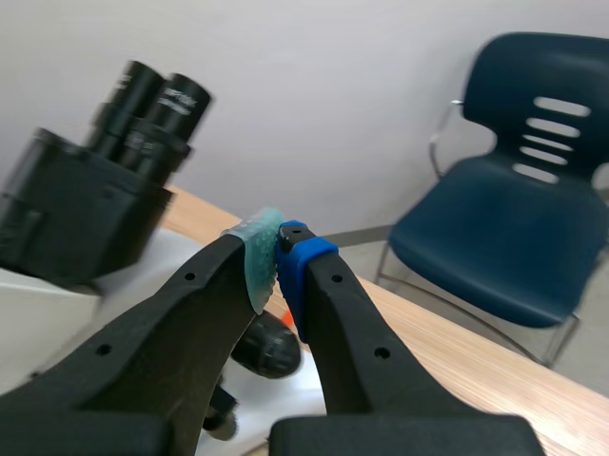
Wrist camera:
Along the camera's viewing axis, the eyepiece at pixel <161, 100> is 21.0cm out.
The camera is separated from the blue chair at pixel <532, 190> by 101.6cm.
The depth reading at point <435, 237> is 94.4cm.
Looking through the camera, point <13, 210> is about 18.7cm away.
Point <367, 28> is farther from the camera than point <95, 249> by 73.8cm.
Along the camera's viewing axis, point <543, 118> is 92.2cm out.
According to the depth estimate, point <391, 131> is 116.3cm from the camera.
